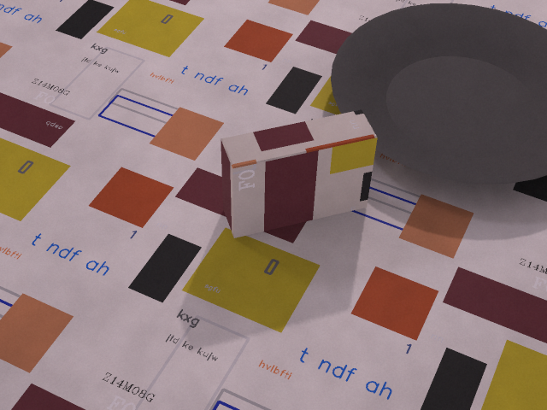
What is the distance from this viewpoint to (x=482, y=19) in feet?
2.152

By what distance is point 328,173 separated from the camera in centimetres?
51.6

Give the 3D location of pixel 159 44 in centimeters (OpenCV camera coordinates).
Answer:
(-8.6, -12.1, 65.7)

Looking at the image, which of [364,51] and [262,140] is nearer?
[262,140]

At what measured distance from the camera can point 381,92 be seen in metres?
0.618

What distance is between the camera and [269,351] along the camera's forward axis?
1.581 feet

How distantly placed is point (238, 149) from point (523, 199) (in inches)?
7.68

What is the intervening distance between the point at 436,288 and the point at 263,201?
0.114 meters

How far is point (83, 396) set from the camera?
461mm

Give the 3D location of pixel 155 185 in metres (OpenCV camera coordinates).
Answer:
(-0.076, -0.012, 0.562)

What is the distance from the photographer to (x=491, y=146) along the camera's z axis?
58.7 cm

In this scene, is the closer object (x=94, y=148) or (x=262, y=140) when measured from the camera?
(x=262, y=140)

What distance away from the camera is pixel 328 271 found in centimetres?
51.9

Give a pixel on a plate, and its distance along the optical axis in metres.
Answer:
[450,90], 0.623 metres

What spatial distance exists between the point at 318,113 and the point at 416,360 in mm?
205

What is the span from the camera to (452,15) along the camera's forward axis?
658 mm

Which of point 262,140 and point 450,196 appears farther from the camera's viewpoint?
point 450,196

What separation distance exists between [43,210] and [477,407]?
0.286m
